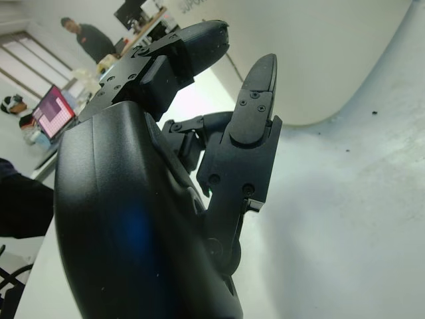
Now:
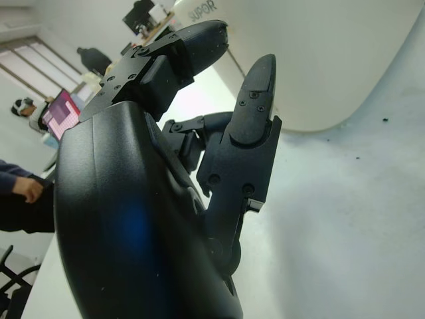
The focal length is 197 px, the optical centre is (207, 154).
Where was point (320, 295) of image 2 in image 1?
[311, 285]
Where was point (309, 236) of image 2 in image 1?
[300, 228]
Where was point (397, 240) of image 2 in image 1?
[386, 231]
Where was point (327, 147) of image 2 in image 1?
[318, 140]
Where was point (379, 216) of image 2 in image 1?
[368, 207]
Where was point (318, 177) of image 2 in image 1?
[309, 170]
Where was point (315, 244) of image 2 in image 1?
[306, 236]
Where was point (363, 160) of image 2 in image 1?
[353, 153]
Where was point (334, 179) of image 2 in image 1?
[325, 171]
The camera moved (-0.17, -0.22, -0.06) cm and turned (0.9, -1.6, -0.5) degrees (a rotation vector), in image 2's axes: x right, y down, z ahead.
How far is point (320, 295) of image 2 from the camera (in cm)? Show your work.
Match in image 1: (311, 285)
Lens distortion: small
Corrected for the turn = (311, 285) rotated by (-0.9, 1.6, 0.5) degrees = (318, 293)
Disparity in x = 318 - 320 = -2 px, too small to triangulate
Estimated depth ≈ 11.4 cm
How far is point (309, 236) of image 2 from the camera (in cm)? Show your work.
Match in image 1: (300, 228)
Lens distortion: small
Corrected for the turn = (300, 228) rotated by (-0.9, 1.6, 0.5) degrees = (307, 233)
Disparity in y = 233 - 236 = -3 px, too small to triangulate
Estimated depth ≈ 13.6 cm
